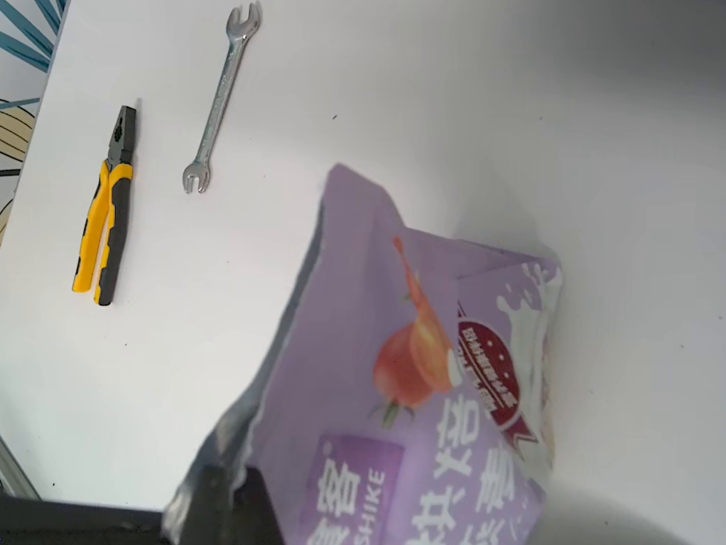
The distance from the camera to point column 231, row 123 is 36.7 centimeters.
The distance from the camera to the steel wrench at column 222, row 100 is 36.8 centimeters.
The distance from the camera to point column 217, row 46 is 37.7 centimeters.
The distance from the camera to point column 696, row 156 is 26.2 centimeters.
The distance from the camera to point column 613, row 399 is 27.1 centimeters.
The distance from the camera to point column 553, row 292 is 27.0 centimeters.
